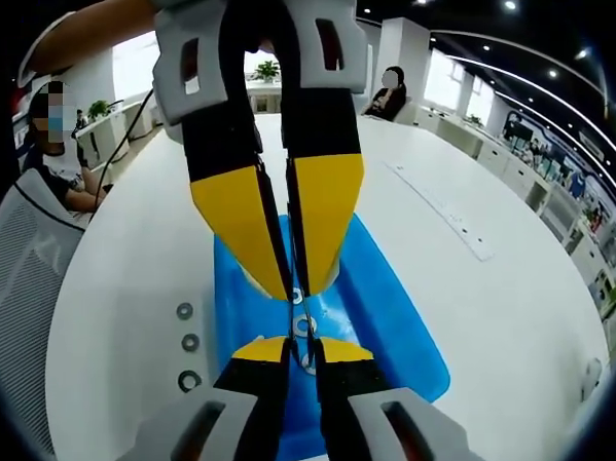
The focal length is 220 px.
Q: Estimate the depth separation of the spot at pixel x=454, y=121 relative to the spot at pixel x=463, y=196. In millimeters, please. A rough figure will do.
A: 1793 millimeters.
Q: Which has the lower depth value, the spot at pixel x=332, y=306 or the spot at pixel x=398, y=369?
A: The spot at pixel x=398, y=369.
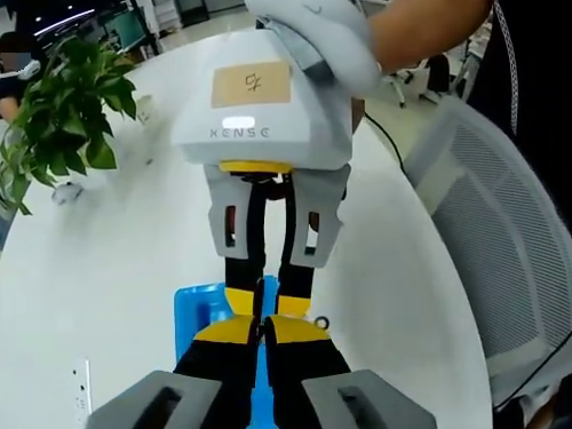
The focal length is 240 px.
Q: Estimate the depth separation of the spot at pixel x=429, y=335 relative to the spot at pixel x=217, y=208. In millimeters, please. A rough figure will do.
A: 88 millimeters.
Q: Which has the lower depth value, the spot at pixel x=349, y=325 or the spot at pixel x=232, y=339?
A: The spot at pixel x=232, y=339.
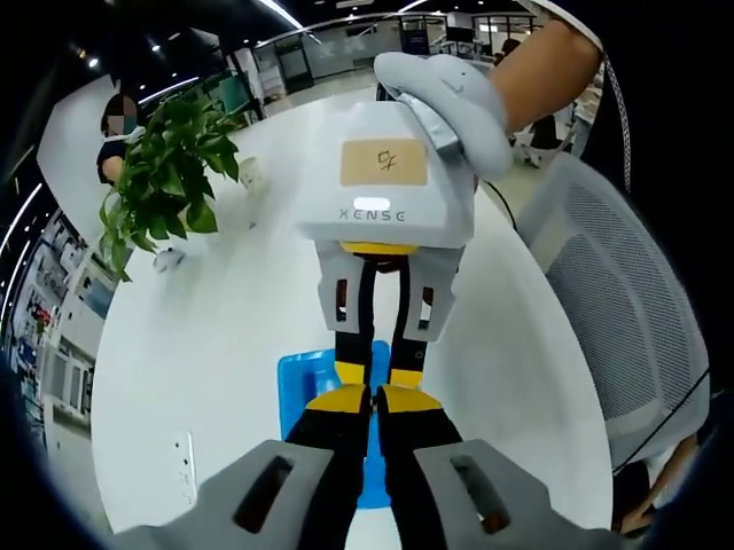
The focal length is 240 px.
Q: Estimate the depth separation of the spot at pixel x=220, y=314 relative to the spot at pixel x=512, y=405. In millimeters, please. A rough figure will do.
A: 145 millimeters.
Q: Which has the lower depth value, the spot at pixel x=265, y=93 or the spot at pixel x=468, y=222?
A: The spot at pixel x=468, y=222.
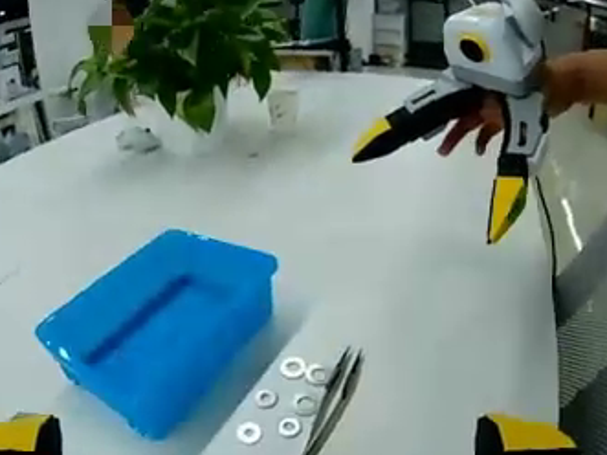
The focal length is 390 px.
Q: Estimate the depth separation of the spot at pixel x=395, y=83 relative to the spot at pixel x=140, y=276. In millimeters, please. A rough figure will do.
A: 1083 millimeters.
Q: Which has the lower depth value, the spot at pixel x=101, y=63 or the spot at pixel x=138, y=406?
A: The spot at pixel x=138, y=406.
